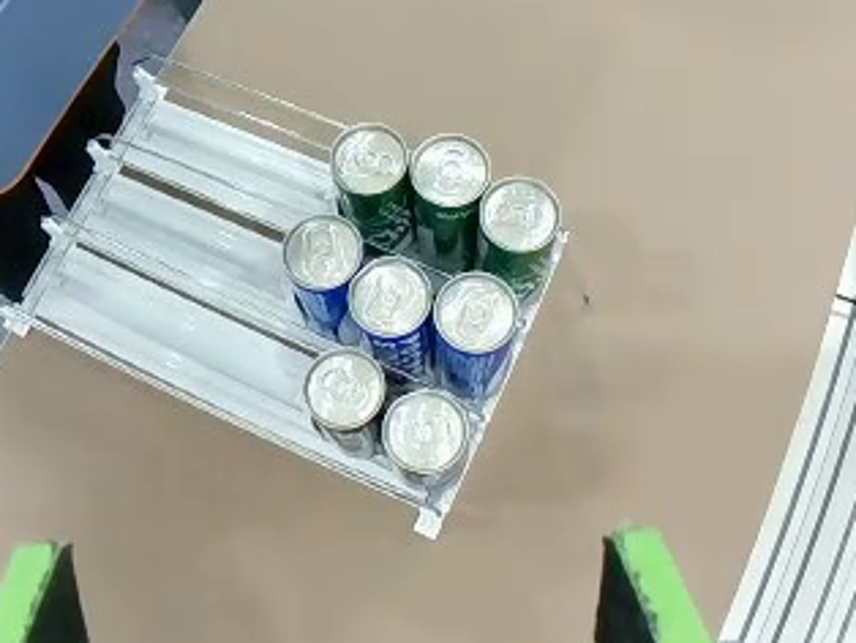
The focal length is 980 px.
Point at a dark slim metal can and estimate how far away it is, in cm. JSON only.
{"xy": [372, 162], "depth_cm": 63.1}
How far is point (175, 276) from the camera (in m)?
0.765
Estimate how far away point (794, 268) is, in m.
0.722
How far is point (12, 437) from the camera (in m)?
0.738
